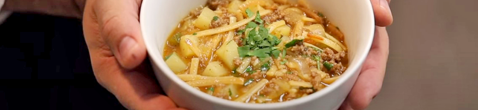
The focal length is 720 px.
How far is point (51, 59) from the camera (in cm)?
52.4
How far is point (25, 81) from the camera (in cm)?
51.9
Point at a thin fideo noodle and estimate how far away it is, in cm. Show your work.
Position in the image: (230, 25)
Edges: (196, 36), (271, 11)
Apparent size = sqrt((271 - 196)^2 + (36 - 11)^2) = 79 px
Real size ≈ 4.8 cm
Distance = focal length * real size / apparent size = 720 * 4.8 / 79 = 43.7 cm
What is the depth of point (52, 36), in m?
0.527
